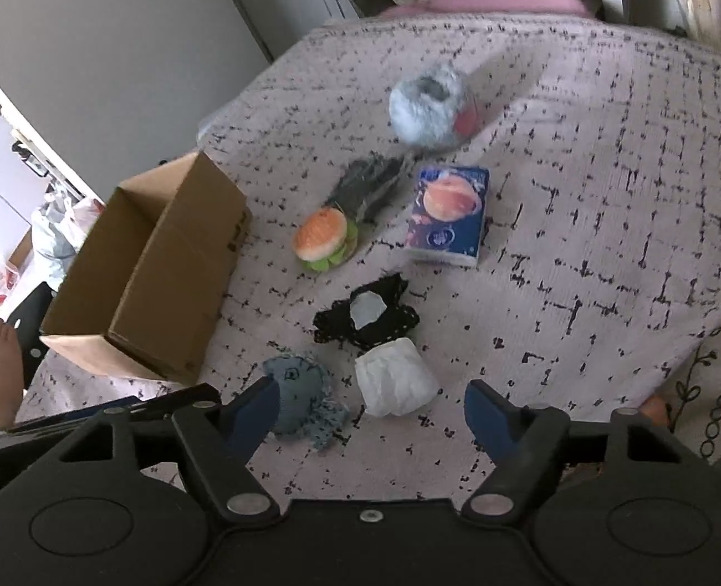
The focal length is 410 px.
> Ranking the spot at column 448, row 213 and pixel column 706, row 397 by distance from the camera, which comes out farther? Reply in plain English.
The spot at column 448, row 213 is further away.
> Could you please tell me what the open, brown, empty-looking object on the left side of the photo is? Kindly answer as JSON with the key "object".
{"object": "cardboard box"}
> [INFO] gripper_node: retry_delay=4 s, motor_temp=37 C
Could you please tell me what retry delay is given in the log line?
The retry delay given in the log line is 4 s.
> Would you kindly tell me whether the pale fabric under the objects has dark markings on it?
Yes, the pale fabric is covered in dark markings.
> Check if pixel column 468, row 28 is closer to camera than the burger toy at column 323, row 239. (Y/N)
N
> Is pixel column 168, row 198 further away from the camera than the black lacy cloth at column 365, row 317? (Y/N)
Y
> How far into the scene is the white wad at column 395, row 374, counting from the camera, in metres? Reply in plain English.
It's about 0.230m away.
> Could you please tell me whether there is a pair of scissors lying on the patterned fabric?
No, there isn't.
